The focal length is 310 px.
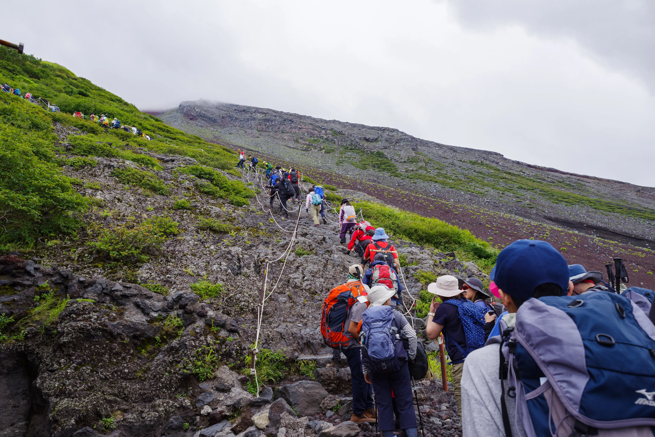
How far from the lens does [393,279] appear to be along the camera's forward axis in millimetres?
6645

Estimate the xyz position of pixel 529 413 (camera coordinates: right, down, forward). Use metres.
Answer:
(0.85, 0.82, 1.31)

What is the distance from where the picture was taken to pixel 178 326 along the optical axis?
6.06 m

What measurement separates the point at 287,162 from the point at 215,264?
51864 millimetres

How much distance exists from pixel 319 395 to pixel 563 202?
58641 millimetres

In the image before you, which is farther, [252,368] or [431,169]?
[431,169]

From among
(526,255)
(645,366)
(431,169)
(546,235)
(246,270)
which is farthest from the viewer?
(431,169)

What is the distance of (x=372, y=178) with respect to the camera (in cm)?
5538

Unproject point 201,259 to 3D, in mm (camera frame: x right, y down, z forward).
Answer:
(-3534, 1139, 8711)

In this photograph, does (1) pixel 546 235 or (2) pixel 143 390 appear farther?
(1) pixel 546 235

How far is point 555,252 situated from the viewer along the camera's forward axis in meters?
1.75

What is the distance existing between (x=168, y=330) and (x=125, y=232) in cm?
340

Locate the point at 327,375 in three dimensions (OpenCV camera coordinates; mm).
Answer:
(8, 2920, 5812)

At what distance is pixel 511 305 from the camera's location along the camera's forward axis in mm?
1797

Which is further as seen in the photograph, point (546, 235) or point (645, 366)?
point (546, 235)

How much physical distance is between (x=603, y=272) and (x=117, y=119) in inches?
1378

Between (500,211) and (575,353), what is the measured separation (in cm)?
4319

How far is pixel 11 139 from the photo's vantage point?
22.9 ft

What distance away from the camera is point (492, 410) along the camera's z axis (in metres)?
1.48

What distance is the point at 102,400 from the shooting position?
4449 millimetres

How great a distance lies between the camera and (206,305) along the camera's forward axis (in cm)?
690

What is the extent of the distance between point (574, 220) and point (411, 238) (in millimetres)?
34324

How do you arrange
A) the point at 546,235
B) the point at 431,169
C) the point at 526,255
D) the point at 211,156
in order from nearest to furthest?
the point at 526,255, the point at 211,156, the point at 546,235, the point at 431,169
